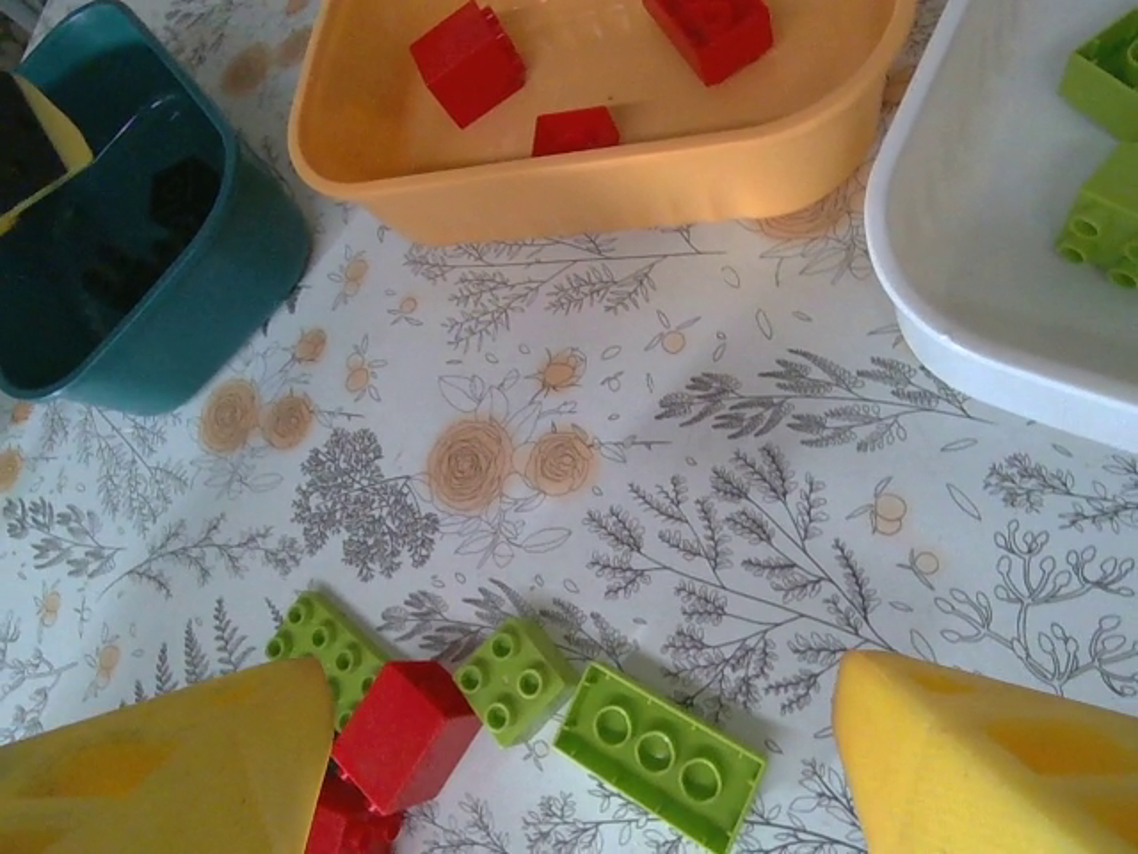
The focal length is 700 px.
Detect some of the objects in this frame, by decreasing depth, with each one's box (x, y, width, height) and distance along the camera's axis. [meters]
- teal plastic bin: [0, 0, 311, 415], 0.387 m
- red toy brick: [411, 0, 115, 128], 0.316 m
- red toy brick: [532, 107, 89, 50], 0.288 m
- red toy brick: [644, 0, 129, 85], 0.277 m
- green toy brick: [265, 591, 128, 140], 0.269 m
- white plastic bin: [866, 0, 272, 452], 0.243 m
- red toy brick: [333, 662, 149, 153], 0.233 m
- green toy brick: [455, 619, 123, 128], 0.232 m
- green toy brick: [555, 662, 211, 190], 0.219 m
- orange plastic bin: [290, 0, 626, 244], 0.209 m

